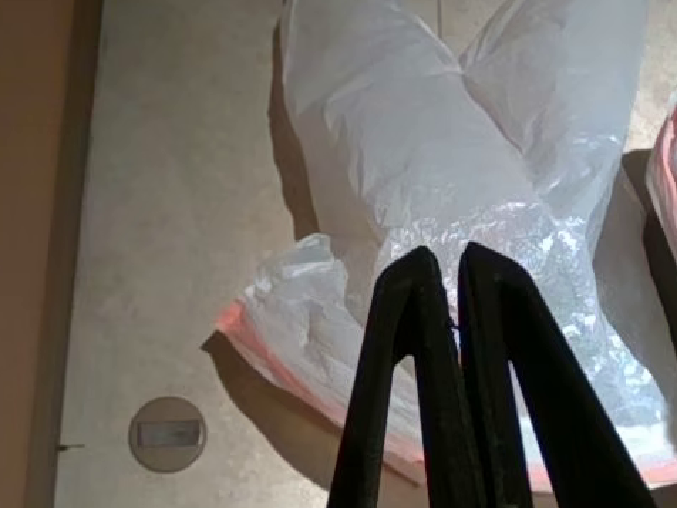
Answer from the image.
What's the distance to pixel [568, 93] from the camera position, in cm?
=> 67.9 centimetres
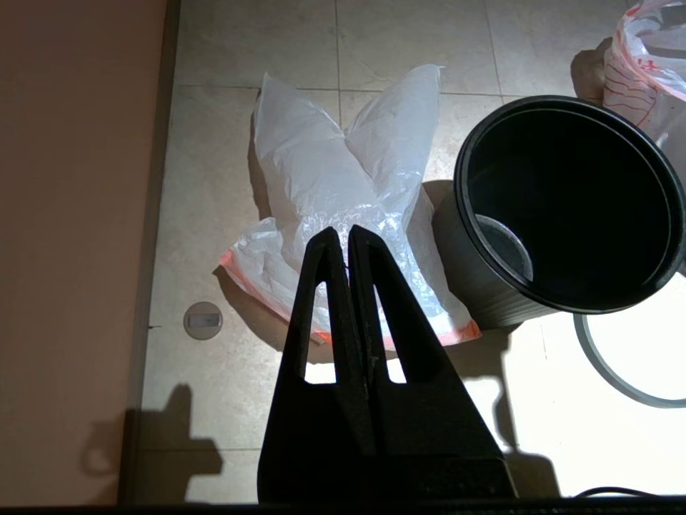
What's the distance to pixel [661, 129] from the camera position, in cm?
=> 85.4 centimetres
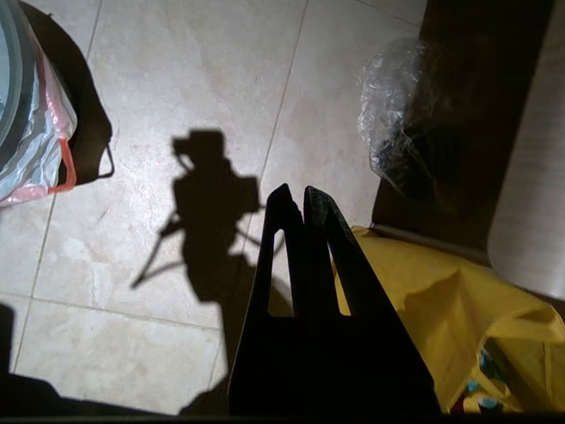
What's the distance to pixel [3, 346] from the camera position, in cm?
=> 56.6 centimetres
